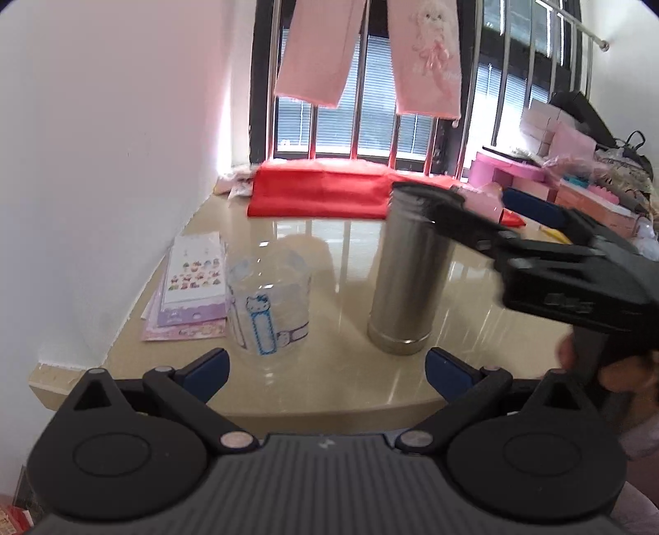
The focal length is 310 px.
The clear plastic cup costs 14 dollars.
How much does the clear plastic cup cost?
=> 14 dollars
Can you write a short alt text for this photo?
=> Black robotic grippers reach toward a metal container and a clear cup on a shiny beige windowsill.
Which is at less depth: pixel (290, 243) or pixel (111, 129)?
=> pixel (111, 129)
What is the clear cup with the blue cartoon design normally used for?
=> Holding drinks
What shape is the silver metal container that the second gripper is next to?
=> It is a tall cylinder.
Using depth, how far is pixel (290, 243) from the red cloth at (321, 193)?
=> ~21.5 centimeters
